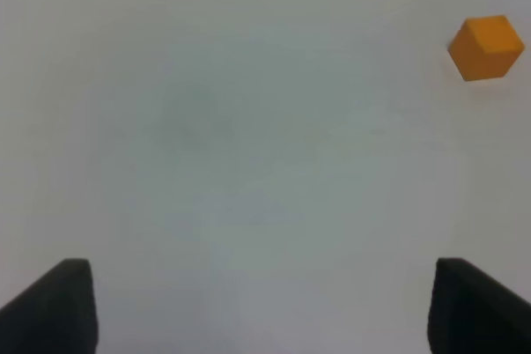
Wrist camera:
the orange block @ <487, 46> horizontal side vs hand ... right
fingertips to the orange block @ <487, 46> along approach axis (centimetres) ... 32.8
